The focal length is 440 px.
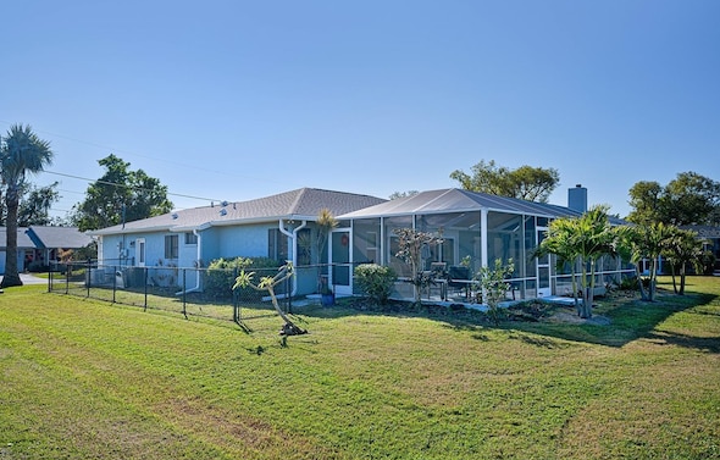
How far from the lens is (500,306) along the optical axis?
36.6 feet

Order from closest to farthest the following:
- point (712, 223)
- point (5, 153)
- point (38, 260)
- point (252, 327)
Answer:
point (252, 327) < point (5, 153) < point (38, 260) < point (712, 223)

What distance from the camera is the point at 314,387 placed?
5307mm

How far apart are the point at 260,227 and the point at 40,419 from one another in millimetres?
11631

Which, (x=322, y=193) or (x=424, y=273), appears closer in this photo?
(x=424, y=273)

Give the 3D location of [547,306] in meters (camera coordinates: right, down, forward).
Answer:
(4.98, 2.05, 11.70)

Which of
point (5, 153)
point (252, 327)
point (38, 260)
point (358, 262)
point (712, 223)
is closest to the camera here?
point (252, 327)

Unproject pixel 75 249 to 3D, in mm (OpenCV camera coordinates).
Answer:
(-24753, 1705, 37310)

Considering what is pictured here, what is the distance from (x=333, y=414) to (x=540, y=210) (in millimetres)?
12463

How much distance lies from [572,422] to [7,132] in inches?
1075

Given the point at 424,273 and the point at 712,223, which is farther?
the point at 712,223

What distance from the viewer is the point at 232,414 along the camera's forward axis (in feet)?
14.8

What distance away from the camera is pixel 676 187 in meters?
39.9

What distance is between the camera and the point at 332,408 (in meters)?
4.65

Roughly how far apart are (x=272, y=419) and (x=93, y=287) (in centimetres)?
1776

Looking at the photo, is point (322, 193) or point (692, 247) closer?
point (692, 247)

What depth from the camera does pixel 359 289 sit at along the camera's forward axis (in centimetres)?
1394

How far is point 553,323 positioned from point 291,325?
225 inches

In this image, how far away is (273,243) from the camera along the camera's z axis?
1543 centimetres

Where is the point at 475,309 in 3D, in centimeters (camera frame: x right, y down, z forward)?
(295, 204, 1121)

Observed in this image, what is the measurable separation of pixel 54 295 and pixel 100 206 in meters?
27.1

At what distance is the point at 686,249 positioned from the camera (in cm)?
1469

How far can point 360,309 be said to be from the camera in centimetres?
1180
